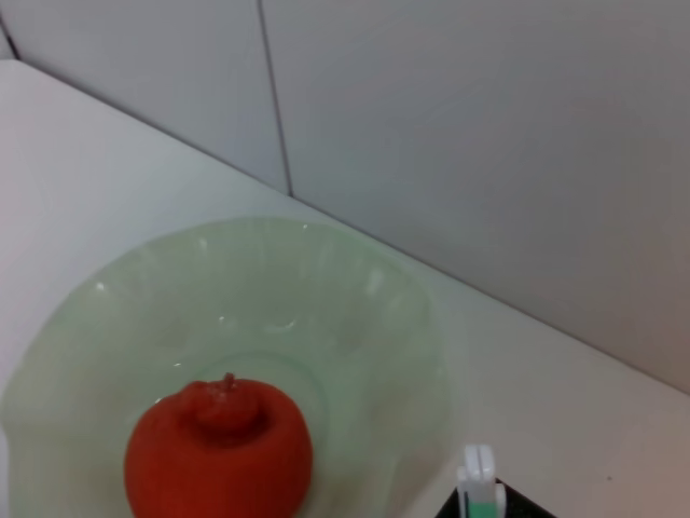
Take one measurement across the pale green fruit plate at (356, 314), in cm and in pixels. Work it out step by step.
Physical span: about 22.9 cm
Opposite edges: (18, 367), (446, 367)
Span in the image = 446 - 18 = 428 px
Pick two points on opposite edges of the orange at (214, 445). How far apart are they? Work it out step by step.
Physical span: about 8.3 cm
Opposite edges: (127, 445), (311, 445)
Span in the image = 311 - 127 = 184 px
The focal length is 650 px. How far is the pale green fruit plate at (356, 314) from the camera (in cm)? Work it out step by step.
Depth = focal length * physical span / span in the image = 650 * 22.9 / 428 = 34.8 cm
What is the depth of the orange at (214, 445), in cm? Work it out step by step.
Depth = focal length * physical span / span in the image = 650 * 8.3 / 184 = 29.3 cm
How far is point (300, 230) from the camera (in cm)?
39.0
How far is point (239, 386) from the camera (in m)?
0.310
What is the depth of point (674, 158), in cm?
27.3
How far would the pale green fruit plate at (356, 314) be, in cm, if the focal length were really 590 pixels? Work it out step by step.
Depth = focal length * physical span / span in the image = 590 * 22.9 / 428 = 31.6 cm
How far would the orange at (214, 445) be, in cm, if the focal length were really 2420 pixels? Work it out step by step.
Depth = focal length * physical span / span in the image = 2420 * 8.3 / 184 = 109.2 cm
